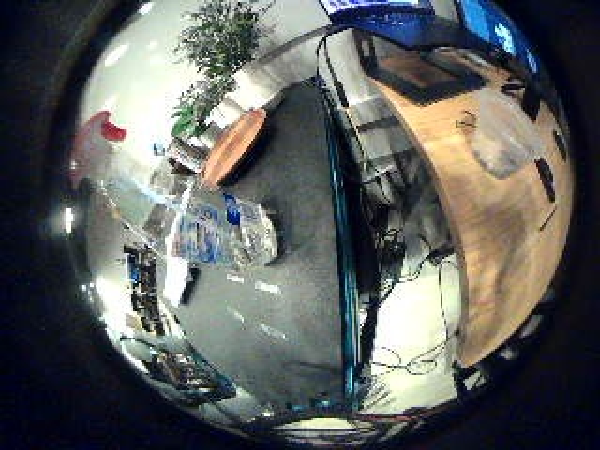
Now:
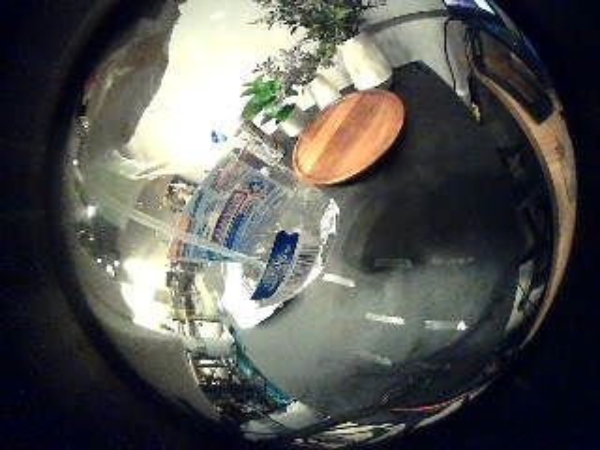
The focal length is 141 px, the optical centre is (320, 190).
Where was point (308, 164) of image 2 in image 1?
[209, 170]
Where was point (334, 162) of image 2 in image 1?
[220, 168]
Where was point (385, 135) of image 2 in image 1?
[246, 146]
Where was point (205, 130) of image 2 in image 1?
[151, 141]
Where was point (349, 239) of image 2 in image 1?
hidden
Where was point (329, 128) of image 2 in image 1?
[227, 142]
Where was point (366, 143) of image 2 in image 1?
[237, 153]
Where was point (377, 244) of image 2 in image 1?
hidden
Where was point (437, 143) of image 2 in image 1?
[284, 146]
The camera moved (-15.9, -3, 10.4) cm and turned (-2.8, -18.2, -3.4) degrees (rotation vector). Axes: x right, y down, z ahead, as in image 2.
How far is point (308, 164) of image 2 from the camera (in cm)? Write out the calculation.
In image 1: (209, 170)
Lens distortion: too large to triangulate
Depth ≈ 29.1 cm
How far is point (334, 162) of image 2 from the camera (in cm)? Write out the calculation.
In image 1: (220, 168)
Lens distortion: too large to triangulate
Depth ≈ 24.4 cm
